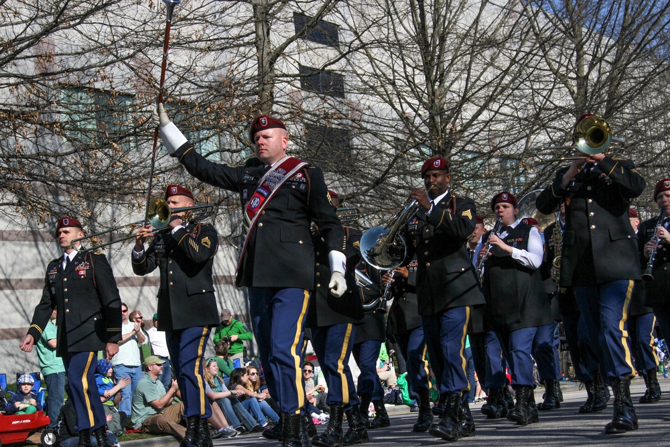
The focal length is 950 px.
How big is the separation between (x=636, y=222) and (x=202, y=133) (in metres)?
6.65

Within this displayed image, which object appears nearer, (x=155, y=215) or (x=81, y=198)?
(x=155, y=215)

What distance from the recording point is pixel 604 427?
6.94 m

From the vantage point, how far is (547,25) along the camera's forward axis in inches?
724

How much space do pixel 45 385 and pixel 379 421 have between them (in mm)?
5012

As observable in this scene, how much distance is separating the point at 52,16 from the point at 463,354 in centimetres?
737

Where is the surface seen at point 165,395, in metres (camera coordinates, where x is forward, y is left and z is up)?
(11.91, 2.13, -2.16)

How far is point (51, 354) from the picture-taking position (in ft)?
38.0

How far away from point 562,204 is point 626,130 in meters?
10.5

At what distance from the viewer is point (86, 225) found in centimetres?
1541

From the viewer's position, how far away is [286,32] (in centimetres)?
1747

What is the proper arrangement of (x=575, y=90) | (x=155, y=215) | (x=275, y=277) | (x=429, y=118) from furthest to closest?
(x=575, y=90), (x=429, y=118), (x=155, y=215), (x=275, y=277)

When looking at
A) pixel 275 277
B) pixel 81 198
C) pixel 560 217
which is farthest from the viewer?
pixel 81 198

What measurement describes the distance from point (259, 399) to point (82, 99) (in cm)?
477

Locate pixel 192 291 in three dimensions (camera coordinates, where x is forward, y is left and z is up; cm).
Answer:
(775, 117, -56)

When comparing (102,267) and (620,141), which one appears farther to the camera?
(102,267)

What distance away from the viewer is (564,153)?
1669cm

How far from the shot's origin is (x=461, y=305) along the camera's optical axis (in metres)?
7.25

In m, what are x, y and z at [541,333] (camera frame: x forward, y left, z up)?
(9.92, -2.16, -1.15)

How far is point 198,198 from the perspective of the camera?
1498cm

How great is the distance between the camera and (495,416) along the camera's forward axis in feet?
31.1

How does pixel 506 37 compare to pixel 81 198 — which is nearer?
pixel 81 198

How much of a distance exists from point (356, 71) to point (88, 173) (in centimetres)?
701
